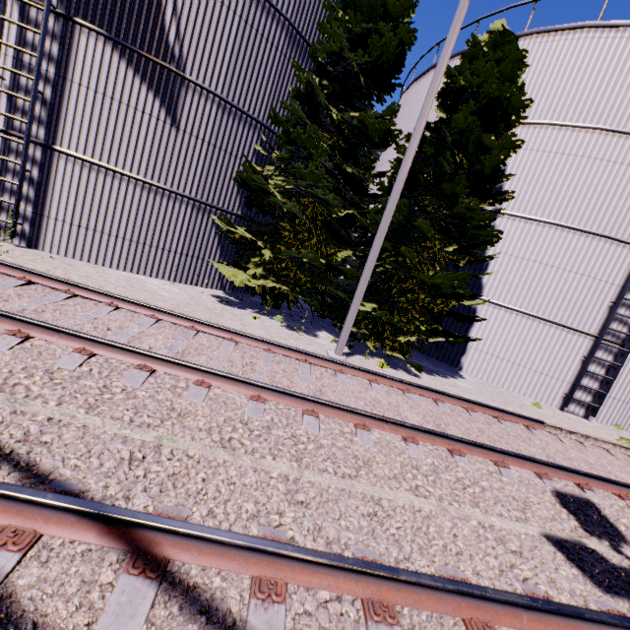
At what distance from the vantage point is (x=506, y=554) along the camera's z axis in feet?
10.4

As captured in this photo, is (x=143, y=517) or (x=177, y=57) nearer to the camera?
(x=143, y=517)

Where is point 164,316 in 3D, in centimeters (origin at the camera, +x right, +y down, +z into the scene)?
(-296, 3, 621)

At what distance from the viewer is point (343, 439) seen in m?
4.22

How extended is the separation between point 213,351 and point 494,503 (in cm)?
476

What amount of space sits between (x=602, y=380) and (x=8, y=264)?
54.6 feet

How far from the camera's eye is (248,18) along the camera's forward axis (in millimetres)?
9297

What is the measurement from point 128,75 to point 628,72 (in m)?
14.8

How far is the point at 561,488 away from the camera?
16.0 feet

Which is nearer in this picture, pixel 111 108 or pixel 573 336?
pixel 111 108

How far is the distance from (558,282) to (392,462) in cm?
1026

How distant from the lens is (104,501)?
227 cm

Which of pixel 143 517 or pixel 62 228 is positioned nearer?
pixel 143 517

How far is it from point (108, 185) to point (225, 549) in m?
10.1

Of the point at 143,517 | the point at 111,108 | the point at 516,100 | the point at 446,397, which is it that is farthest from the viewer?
the point at 516,100

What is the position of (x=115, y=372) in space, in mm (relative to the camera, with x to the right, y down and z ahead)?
(-2518, 727, 3979)

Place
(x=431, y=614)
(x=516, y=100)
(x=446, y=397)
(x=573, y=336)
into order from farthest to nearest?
(x=573, y=336) → (x=516, y=100) → (x=446, y=397) → (x=431, y=614)

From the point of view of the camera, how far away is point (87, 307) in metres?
5.68

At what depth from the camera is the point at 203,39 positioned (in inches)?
350

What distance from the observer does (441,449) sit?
480 centimetres

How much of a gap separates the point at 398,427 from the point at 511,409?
609 cm

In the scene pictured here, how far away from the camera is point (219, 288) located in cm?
1169

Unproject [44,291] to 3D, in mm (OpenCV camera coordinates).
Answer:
(-4929, -422, 5746)
